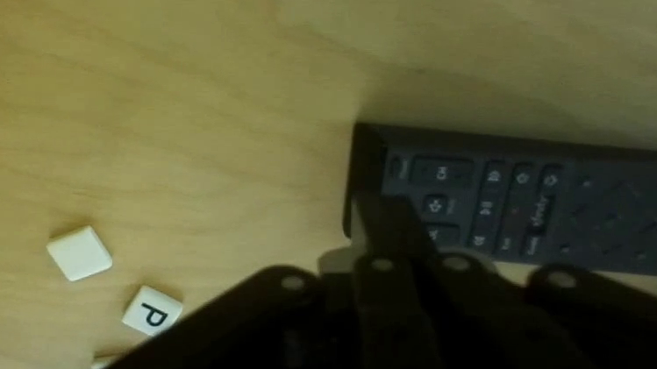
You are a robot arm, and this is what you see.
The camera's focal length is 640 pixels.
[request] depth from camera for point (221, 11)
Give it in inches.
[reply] around 8.0 in
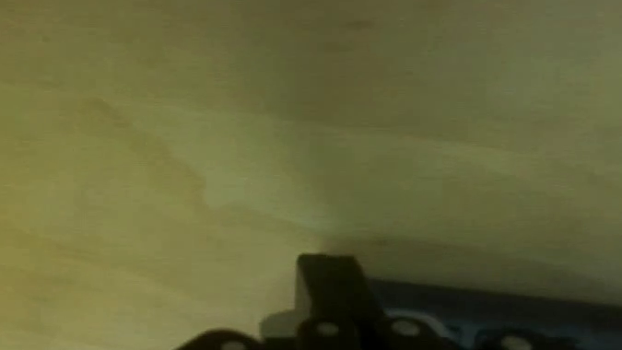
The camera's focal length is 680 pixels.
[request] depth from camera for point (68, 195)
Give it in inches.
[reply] around 7.2 in
